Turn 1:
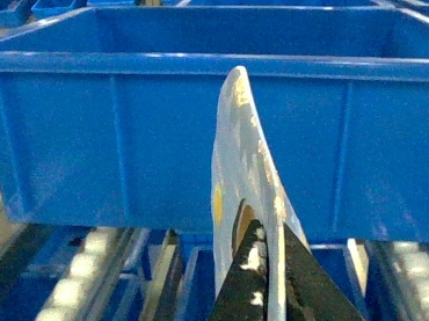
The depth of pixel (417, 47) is 54.7cm.
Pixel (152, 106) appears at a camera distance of 39.6cm.
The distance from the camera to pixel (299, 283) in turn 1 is 7.7cm.
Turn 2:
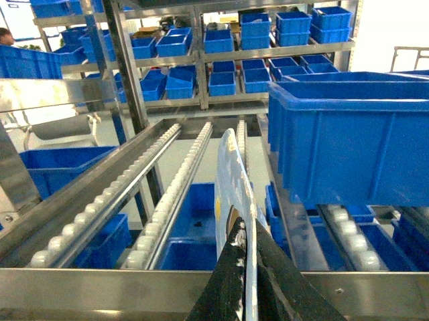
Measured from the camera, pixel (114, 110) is 108.4cm away.
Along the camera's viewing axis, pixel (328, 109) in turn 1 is 36.9cm out.
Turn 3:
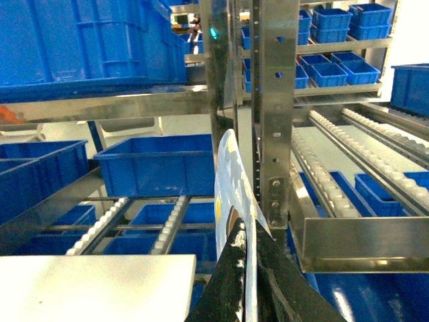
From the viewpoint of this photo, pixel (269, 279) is 7.2cm away.
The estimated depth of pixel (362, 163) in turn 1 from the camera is 38.8cm.
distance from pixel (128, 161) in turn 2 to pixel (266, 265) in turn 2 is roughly 86.0cm
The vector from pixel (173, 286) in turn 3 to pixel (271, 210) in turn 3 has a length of 23.9cm.
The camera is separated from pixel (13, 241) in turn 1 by 48.8cm.
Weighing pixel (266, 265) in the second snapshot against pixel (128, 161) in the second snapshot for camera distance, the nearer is pixel (266, 265) in the second snapshot.
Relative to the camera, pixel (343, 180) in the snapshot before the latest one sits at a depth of 45.2cm.
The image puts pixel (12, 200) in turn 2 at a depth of 51.1cm.
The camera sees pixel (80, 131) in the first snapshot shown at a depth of 41.1cm.
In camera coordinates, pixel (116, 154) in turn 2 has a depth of 82.1cm.
